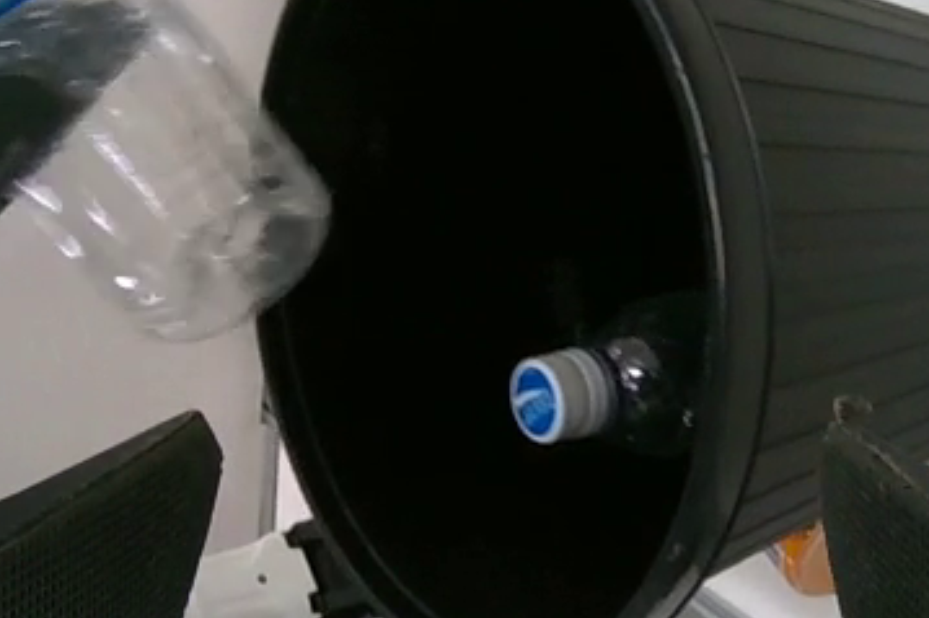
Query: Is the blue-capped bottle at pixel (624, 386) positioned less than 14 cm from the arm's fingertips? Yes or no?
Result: no
